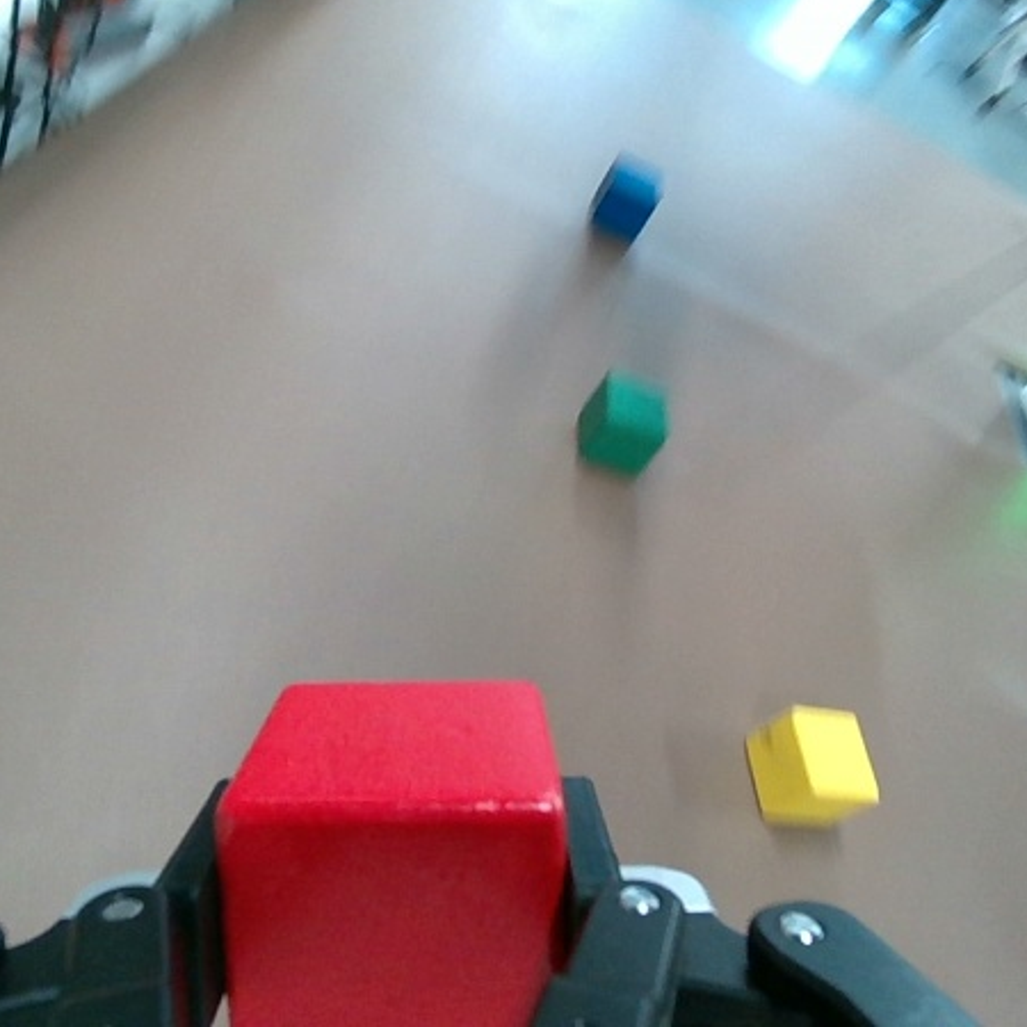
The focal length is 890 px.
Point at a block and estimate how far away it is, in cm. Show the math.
Location: (391, 820)
Edges: (217, 854), (564, 854)
Apparent span = 564 − 217 = 347 px
True span ≈ 4.9 cm
Distance from the camera = focal length × true span ÷ apparent span = 890 × 4.9 ÷ 347 = 12.6 cm
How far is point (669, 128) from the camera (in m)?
1.110
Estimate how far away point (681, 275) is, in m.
0.892
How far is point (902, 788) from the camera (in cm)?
58.7
